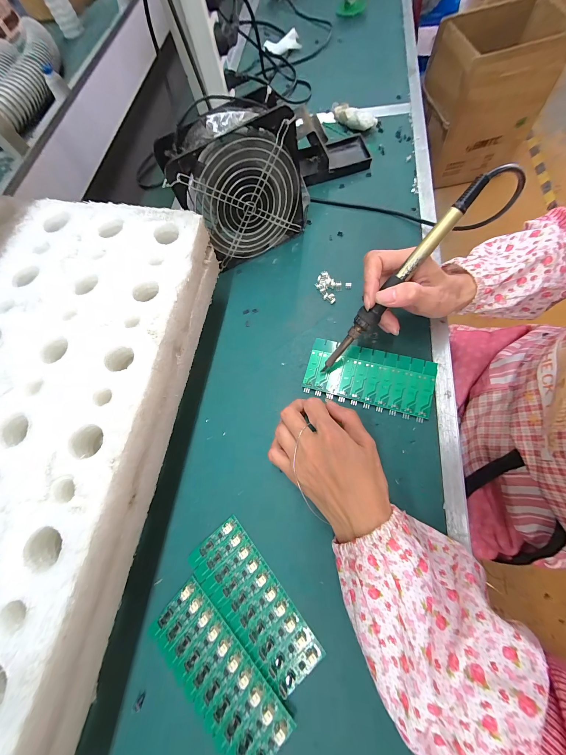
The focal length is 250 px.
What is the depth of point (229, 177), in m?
0.290
